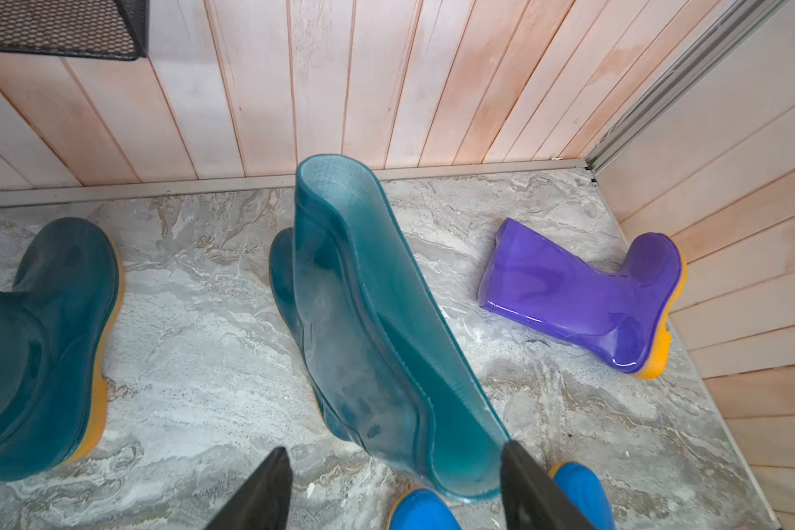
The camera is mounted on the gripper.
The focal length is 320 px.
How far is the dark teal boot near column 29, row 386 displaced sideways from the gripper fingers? Left by 0.284 m.
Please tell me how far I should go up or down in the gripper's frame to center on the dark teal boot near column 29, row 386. Down by 0.093 m.
